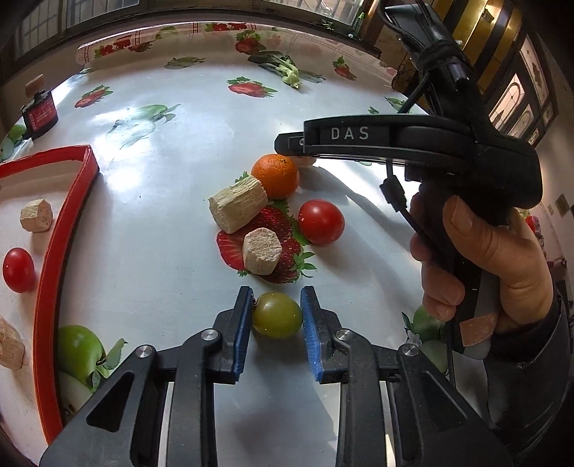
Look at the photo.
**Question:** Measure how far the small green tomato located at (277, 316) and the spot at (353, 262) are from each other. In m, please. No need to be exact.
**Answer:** 0.08m.

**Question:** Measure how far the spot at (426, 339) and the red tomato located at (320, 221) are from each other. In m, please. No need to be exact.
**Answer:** 0.14m.

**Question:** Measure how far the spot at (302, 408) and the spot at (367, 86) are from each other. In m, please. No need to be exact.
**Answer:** 0.68m.

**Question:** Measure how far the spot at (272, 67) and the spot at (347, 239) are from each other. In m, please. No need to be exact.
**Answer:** 0.38m.

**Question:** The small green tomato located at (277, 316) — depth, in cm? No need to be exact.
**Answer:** 11cm.

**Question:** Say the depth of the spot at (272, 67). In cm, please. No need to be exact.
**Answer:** 34cm.

